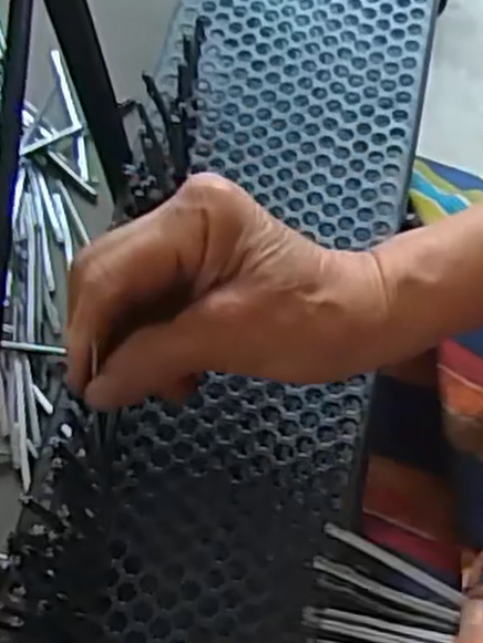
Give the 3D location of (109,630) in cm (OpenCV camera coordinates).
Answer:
(-5.4, 12.7, 34.5)

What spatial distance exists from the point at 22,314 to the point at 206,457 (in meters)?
0.19

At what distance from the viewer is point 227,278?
0.971 feet

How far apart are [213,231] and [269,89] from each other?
0.20m

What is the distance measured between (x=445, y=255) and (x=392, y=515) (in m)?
0.26

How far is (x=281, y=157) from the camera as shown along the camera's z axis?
1.479 ft

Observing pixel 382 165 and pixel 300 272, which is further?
pixel 382 165

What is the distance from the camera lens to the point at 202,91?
46.6 cm

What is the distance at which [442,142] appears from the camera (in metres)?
1.18

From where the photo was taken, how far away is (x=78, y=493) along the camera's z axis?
0.37 metres

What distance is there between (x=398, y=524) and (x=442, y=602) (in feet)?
0.66

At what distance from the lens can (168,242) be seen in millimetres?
295

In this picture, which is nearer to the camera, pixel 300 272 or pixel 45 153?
pixel 300 272

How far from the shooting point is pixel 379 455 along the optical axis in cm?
53.2

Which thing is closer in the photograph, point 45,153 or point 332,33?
point 332,33

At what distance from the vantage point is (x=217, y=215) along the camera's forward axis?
0.965 ft

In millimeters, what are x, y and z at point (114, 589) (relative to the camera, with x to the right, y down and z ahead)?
(-53, 112, 353)

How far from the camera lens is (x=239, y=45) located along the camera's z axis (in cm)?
48.4

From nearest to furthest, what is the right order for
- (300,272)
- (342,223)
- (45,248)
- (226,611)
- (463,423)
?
(300,272) < (226,611) < (342,223) < (463,423) < (45,248)

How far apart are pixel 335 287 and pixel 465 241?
0.05 m

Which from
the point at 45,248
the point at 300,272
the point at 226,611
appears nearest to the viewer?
the point at 300,272

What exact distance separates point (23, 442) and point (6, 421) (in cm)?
1.6

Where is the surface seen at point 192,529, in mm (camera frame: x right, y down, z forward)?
(-21, 89, 361)
